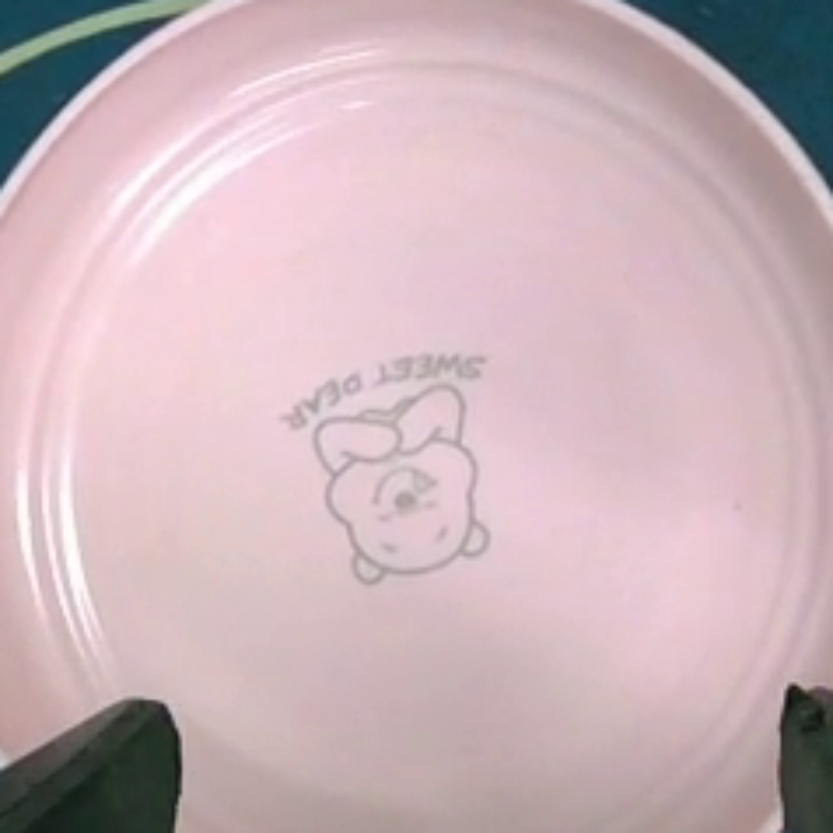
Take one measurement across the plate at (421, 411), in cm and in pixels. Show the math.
Physical size ≈ 19.6 cm
Edge pixels: (61, 117), (776, 832)
Size in pixels = √((776 - 61)² + (832 - 117)²) = 1011 px
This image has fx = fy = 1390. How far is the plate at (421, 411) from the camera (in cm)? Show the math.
Depth = focal length × physical size / size in pixels = 1390 × 19.6 / 1011 = 26.9 cm
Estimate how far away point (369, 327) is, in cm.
28.3
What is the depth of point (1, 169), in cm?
30.8
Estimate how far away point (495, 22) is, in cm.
26.1
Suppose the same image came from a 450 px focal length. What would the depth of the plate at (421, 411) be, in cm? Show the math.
Depth = focal length × physical size / size in pixels = 450 × 19.6 / 1011 = 8.7 cm
